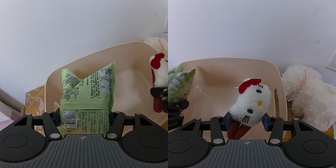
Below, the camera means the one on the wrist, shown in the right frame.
Operator: Work out how far the surface at (196, 23) is from the small white plush toy at pixel (251, 102). I need it in centimetres.
Robot: 26.4 centimeters.
Operator: Which one's nearer, the small white plush toy at pixel (251, 102) or the beige plastic bin at pixel (224, 72)?
Robot: The small white plush toy.
Operator: Depth to the larger fluffy white plush at pixel (311, 98), please. I need it in centimetres.
Robot: 19.7 centimeters.
